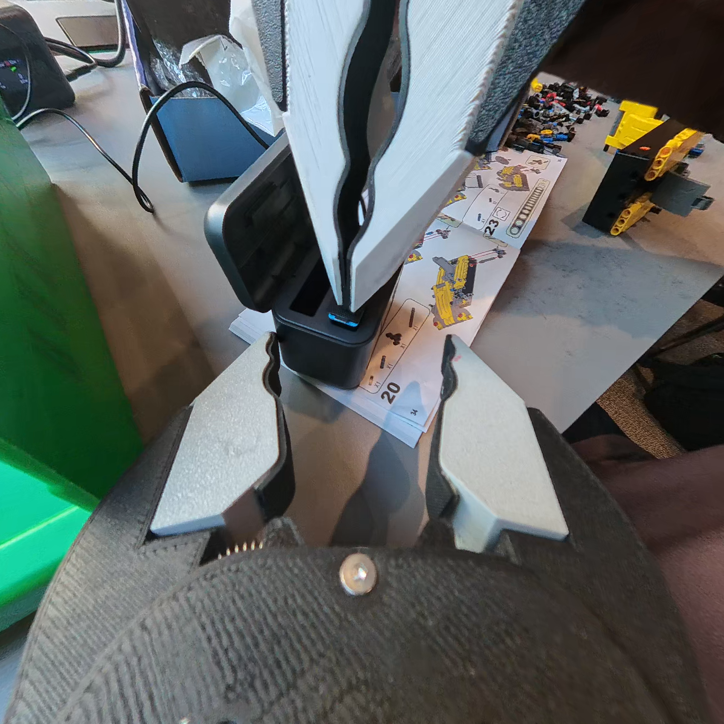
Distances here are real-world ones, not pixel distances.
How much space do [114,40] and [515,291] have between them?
542mm

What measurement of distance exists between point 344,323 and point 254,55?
5.92 inches

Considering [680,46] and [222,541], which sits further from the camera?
[680,46]

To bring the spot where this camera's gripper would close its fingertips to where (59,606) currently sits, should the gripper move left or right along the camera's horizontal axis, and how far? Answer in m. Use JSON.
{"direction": "left", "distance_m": 0.049}

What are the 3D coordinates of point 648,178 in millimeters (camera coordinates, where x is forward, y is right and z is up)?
(238, 225, 144)

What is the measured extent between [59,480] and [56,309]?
0.267 ft

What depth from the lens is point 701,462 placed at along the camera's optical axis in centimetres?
15.4

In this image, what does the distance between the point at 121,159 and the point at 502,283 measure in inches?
12.56

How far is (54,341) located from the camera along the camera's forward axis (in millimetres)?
99

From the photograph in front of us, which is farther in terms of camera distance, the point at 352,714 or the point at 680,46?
the point at 680,46

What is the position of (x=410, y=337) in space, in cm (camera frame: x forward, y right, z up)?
(19.2, 3.0, 1.5)

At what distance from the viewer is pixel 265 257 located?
4.94 inches

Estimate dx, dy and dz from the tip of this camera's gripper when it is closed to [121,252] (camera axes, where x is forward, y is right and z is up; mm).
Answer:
(50, -160, 58)

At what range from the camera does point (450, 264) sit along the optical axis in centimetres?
21.7

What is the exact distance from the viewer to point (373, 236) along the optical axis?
0.098 m

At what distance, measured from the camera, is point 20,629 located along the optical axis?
0.112 m

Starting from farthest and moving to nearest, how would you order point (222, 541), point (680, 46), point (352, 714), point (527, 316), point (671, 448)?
point (671, 448) > point (527, 316) > point (680, 46) > point (222, 541) > point (352, 714)

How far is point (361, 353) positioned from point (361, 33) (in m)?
0.097

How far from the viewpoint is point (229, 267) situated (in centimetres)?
11.1

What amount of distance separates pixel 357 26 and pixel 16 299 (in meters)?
0.117

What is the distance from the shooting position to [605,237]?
27.5 cm

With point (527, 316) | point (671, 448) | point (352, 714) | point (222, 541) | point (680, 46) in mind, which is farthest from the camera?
point (671, 448)

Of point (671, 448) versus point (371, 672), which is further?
point (671, 448)

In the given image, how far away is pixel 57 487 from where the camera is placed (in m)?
0.067

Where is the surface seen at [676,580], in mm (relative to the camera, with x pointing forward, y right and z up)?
(113, 117, -82)

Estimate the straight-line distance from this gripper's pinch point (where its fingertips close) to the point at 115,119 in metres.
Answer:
0.330

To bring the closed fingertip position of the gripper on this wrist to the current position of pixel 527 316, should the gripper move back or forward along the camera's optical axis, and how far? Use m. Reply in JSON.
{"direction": "forward", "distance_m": 0.063}
